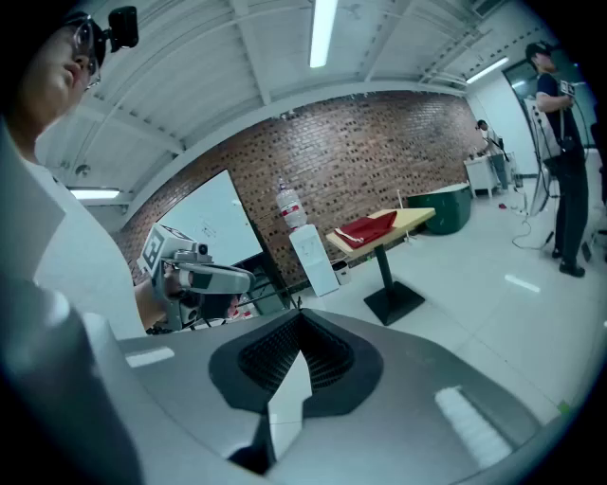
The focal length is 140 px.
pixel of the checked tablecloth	can't see any checked tablecloth
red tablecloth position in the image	(371, 229)
